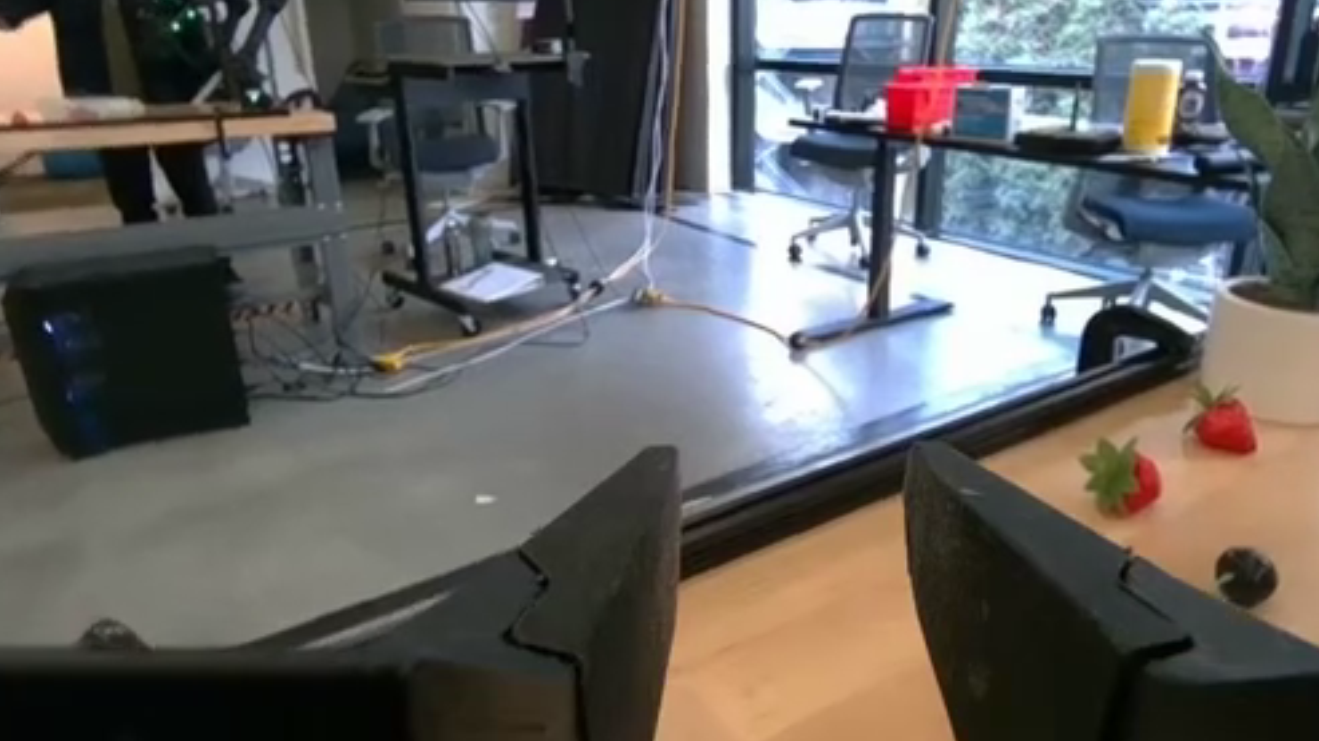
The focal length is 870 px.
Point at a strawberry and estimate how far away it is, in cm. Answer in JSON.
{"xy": [1125, 480], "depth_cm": 45.1}
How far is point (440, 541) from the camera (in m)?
1.897
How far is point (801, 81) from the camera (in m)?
4.535
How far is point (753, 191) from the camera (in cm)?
507.4
